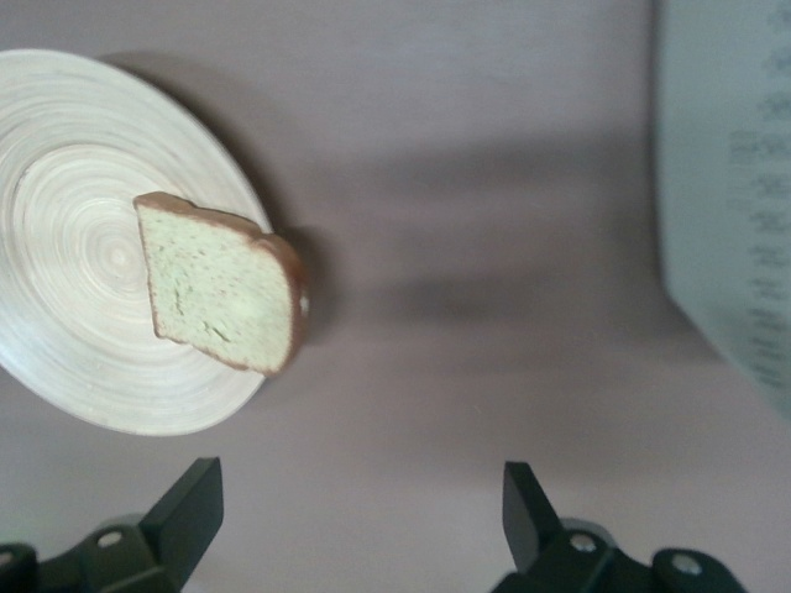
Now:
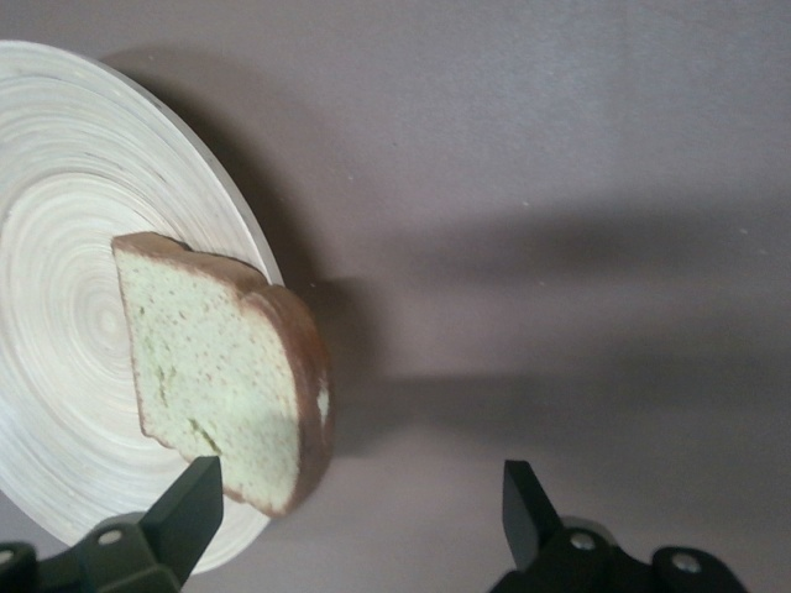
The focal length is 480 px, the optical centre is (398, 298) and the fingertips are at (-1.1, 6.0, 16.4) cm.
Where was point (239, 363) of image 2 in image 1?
[249, 282]
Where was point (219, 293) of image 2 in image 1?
[235, 238]
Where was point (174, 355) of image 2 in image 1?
[193, 278]
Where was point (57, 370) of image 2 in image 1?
[69, 294]
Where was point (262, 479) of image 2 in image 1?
[263, 353]
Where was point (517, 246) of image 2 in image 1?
[416, 189]
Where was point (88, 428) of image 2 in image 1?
[99, 337]
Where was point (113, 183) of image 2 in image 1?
[128, 154]
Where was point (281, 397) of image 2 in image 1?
[279, 301]
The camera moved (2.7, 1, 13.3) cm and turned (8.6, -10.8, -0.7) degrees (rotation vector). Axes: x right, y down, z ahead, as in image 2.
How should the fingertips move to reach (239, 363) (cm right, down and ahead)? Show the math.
In image 1: (249, 282)
Lens distortion: small
Corrected for the turn = (249, 282) rotated by (-8.6, 10.8, 0.7) degrees = (343, 353)
Disparity in x = 343 − 239 = 104 px
Pixels from centre = 343 − 398 = -55 px
Depth = (focal length × move right − pixels from centre × move ahead) / disparity = (480 × 2.7 − (-55) × 13.3) / 104 = (1296 − (-731.5)) / 104 = 2027.5 / 104 = 19.5 cm
Right of the camera = (x − centre x) × depth / focal length = (239 − 398) × 19.5 / 480 = -6.5 cm
Down from the camera = (y − centre y) × depth / focal length = (363 − 298) × 19.5 / 480 = 2.6 cm
Offset = (right, down, depth) − fingertips = (-6.5, 2.6, 19.5) − (-1.1, 6.0, 16.4) = (-5.4, -3.4, 3.1) cm
Between the fingers? no
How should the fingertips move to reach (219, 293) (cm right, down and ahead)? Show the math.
In image 1: (235, 238)
Lens distortion: small
Corrected for the turn = (235, 238) rotated by (-8.6, 10.8, 0.7) degrees = (332, 310)
Disparity in x = 332 − 219 = 113 px
Pixels from centre = 332 − 398 = -66 px
Depth = (focal length × move right − pixels from centre × move ahead) / disparity = (480 × 2.7 − (-66) × 13.3) / 113 = (1296 − (-877.8)) / 113 = 2173.8 / 113 = 19.2 cm
Right of the camera = (x − centre x) × depth / focal length = (219 − 398) × 19.2 / 480 = -7.2 cm
Down from the camera = (y − centre y) × depth / focal length = (293 − 298) × 19.2 / 480 = -0.2 cm
Offset = (right, down, depth) − fingertips = (-7.2, -0.2, 19.2) − (-1.1, 6.0, 16.4) = (-6.1, -6.2, 2.8) cm
Between the fingers? no
